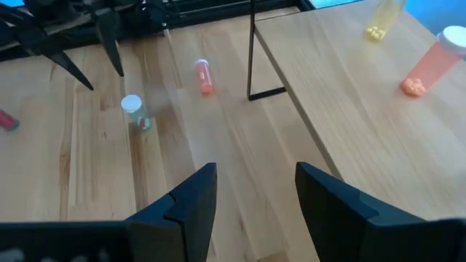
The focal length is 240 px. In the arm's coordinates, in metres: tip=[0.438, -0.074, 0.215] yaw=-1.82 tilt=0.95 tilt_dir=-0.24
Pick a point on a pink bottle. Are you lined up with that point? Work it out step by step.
Pink bottle: pixel (445, 54)
Where the gripper would land, going straight down: (248, 245)
Error right in the picture ≈ 0.155 m
Error up in the picture ≈ 0.111 m
Picture right, in the arm's axes = (cos(yaw), sin(yaw)) = (cos(-1.82), sin(-1.82)) = (-0.247, -0.969)
Picture up, in the arm's axes = (-sin(yaw), cos(yaw)) = (0.969, -0.247)
Move = error right × picture right + error up × picture up = 0.155 × (-0.247, -0.969) + 0.111 × (0.969, -0.247) = (0.069, -0.178) m
New position = tip + move = (0.438, -0.074) + (0.069, -0.178) = (0.507, -0.252) m
Distance to move = √(0.069² + (-0.178)²) = 0.191 m
Lined up (within 0.02 m)? 0.191 ≥ 0.02, so no
